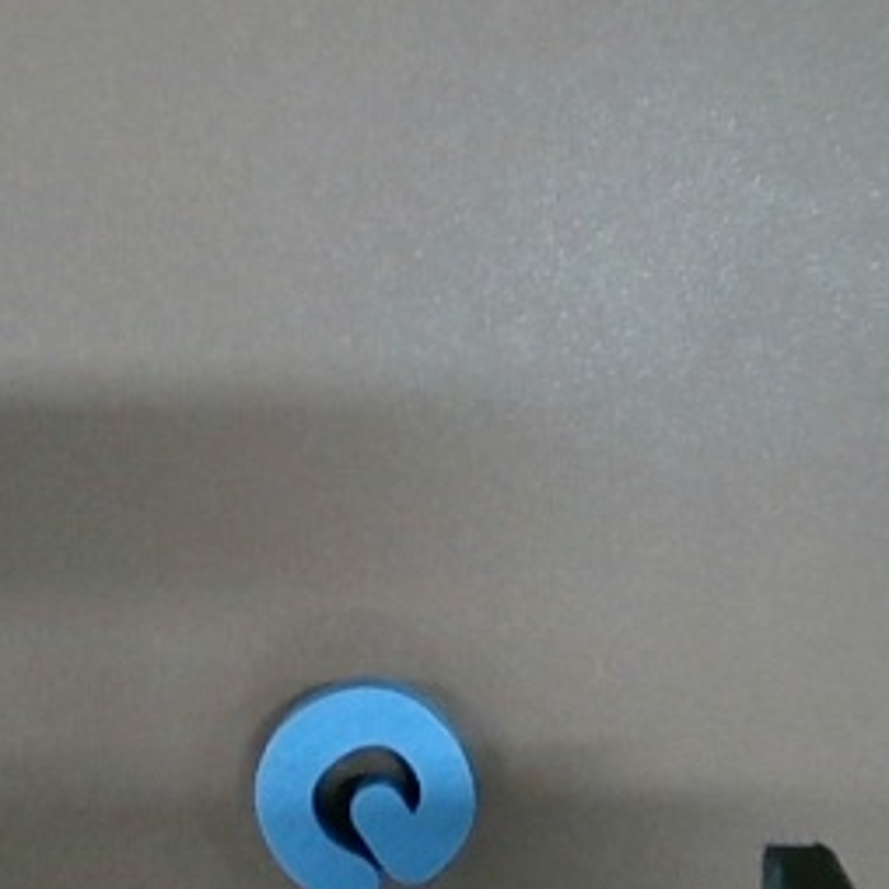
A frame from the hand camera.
Measured side to side, is the blue curled letter larger than 0.05m? True or false?
false
